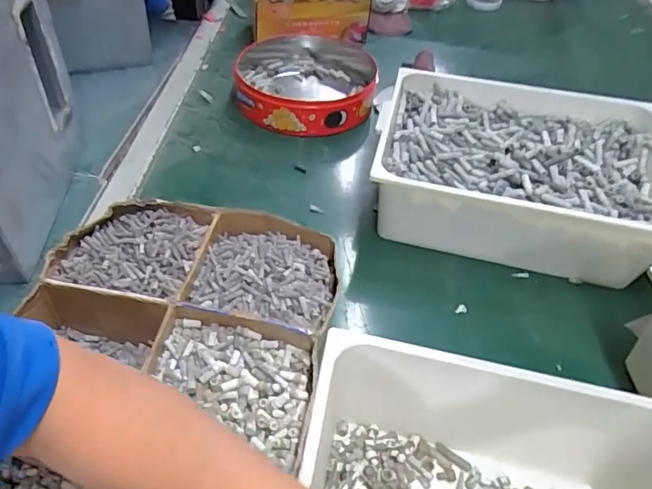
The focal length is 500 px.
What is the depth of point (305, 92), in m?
0.891
